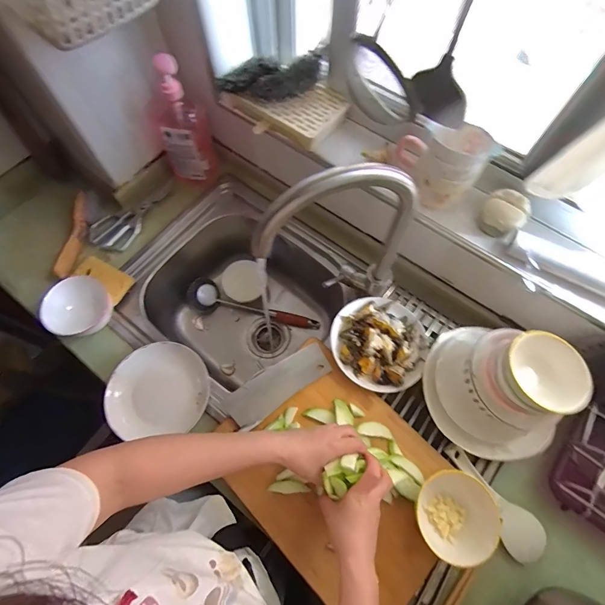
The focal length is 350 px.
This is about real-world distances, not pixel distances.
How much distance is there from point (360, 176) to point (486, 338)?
1.171 ft

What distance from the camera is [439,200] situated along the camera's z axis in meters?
0.558

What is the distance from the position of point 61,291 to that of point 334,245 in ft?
1.741

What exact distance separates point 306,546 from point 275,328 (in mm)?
475

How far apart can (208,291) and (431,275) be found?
0.544m

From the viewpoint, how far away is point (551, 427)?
544mm

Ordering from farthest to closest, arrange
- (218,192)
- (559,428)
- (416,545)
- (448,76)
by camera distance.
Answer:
(218,192) → (559,428) → (416,545) → (448,76)

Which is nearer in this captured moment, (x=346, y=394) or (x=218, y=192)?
(x=346, y=394)

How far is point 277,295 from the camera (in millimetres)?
1083

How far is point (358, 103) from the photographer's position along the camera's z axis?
61.1 centimetres

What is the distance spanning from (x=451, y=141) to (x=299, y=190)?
0.315m

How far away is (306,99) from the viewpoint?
65.1cm

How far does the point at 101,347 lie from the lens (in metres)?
0.698

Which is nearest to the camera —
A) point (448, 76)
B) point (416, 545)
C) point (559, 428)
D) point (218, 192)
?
point (448, 76)

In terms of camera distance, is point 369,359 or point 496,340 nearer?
point 496,340

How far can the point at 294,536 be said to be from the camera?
560 millimetres

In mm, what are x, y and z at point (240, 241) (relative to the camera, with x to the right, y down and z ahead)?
(-161, -159, 904)

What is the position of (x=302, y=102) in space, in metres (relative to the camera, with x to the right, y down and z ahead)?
(-0.001, -0.374, 0.649)

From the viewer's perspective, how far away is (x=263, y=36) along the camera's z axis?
662 millimetres

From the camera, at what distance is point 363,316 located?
25.04 inches

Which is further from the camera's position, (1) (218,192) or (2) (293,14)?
(1) (218,192)

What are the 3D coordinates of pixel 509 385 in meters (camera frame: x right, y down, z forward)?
(0.302, 0.122, 0.507)

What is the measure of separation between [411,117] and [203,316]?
654 millimetres
